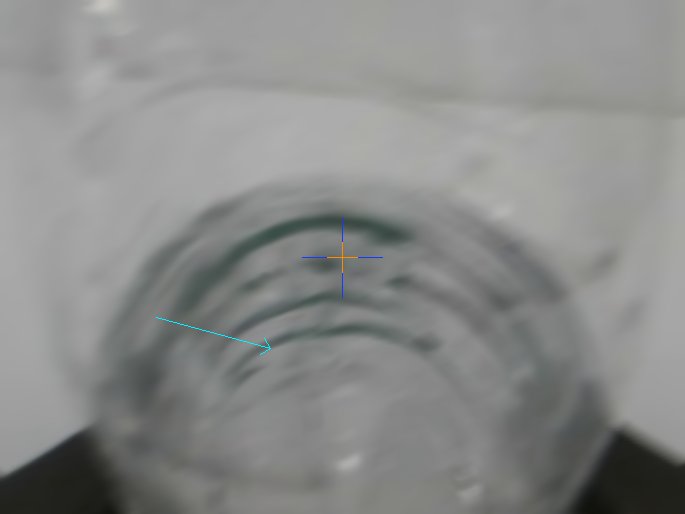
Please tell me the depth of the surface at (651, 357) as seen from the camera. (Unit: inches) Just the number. 8.6
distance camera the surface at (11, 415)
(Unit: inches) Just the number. 7.9
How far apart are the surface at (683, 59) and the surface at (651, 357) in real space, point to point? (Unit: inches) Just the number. 10.0
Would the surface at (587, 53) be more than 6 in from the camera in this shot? Yes.
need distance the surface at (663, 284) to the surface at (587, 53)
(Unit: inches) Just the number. 7.1
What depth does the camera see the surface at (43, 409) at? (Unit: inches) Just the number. 7.9
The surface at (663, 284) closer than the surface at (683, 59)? Yes.
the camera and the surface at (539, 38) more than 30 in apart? No.
